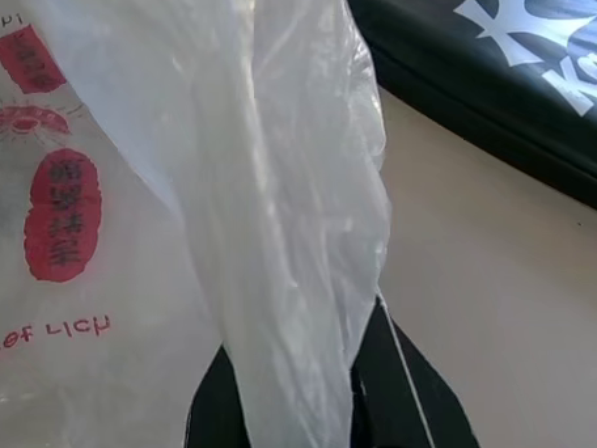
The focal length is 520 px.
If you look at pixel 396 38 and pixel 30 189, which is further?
pixel 396 38

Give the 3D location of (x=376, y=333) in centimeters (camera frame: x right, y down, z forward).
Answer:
(1.0, 1.5, 7.1)

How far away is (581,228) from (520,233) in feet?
0.115

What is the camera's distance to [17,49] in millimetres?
191

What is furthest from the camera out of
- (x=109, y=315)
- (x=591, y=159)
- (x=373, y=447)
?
(x=591, y=159)

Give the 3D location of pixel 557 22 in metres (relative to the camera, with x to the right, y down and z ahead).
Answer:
(0.156, -0.122, 0.335)

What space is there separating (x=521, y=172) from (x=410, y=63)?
0.082 metres

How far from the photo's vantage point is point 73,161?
0.563 feet

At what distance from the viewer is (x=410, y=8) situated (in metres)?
0.310

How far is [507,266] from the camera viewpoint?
0.749 ft

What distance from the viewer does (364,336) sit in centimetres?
7.0

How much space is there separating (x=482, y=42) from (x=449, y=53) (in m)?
0.023

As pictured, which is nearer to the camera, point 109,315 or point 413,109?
point 109,315

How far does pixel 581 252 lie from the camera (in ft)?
0.806

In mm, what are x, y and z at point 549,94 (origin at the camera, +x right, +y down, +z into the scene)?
(123, -63, 270)

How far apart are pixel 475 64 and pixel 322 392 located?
0.256 meters

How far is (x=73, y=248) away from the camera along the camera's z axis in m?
0.152

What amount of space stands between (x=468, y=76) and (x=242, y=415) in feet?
0.842

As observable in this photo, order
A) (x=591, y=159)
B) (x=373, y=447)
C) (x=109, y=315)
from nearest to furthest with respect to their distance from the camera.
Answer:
1. (x=373, y=447)
2. (x=109, y=315)
3. (x=591, y=159)

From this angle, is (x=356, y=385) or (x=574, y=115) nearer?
(x=356, y=385)

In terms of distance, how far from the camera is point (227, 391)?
0.214 ft

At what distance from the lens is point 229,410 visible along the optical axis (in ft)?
0.206
